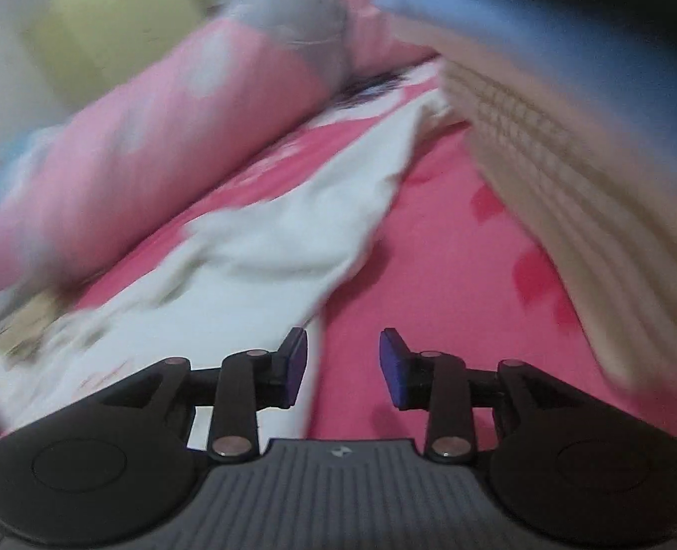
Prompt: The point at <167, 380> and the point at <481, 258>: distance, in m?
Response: About 0.20 m

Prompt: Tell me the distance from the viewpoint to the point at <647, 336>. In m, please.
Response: About 0.12 m

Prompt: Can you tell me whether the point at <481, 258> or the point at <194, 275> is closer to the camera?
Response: The point at <481, 258>

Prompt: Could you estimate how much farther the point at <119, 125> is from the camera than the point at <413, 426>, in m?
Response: About 0.31 m

